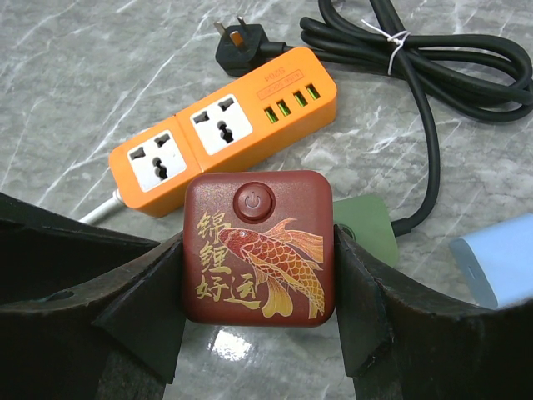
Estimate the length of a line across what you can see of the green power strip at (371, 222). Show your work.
Real span: about 4.0 cm
Edges: (344, 199), (397, 245)
Apparent span = sqrt((397 - 344)^2 + (245 - 199)^2) = 70 px
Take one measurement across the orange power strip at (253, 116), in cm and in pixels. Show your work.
Real span: about 15.8 cm
Edges: (120, 192), (328, 75)
Apparent span = sqrt((328 - 120)^2 + (192 - 75)^2) = 239 px
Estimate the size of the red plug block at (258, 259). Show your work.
Real span: about 5.5 cm
Edges: (258, 172), (258, 325)
Apparent span = 325 - 172 = 153 px
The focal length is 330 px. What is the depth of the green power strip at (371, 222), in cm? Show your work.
Distance = focal length * real span / apparent span = 330 * 4.0 / 70 = 18.9 cm
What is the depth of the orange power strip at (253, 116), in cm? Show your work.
Distance = focal length * real span / apparent span = 330 * 15.8 / 239 = 21.8 cm
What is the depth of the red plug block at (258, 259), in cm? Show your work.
Distance = focal length * real span / apparent span = 330 * 5.5 / 153 = 11.9 cm
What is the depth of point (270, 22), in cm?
26.6
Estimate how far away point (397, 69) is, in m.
0.226
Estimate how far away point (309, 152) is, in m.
0.236
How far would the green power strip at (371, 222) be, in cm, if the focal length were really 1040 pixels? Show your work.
Distance = focal length * real span / apparent span = 1040 * 4.0 / 70 = 59.4 cm
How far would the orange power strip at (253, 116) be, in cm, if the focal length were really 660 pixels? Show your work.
Distance = focal length * real span / apparent span = 660 * 15.8 / 239 = 43.6 cm
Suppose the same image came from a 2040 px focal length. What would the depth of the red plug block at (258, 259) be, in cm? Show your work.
Distance = focal length * real span / apparent span = 2040 * 5.5 / 153 = 73.3 cm
